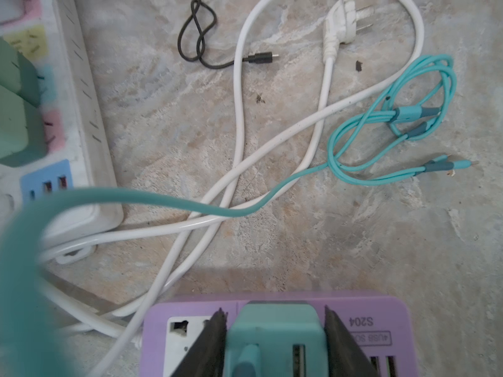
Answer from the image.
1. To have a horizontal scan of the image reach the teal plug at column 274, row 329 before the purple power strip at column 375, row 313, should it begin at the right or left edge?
Left.
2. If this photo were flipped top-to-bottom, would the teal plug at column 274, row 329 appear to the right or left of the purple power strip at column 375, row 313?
Left.
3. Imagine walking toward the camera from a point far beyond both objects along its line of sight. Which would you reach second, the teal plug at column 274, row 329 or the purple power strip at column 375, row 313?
The teal plug.
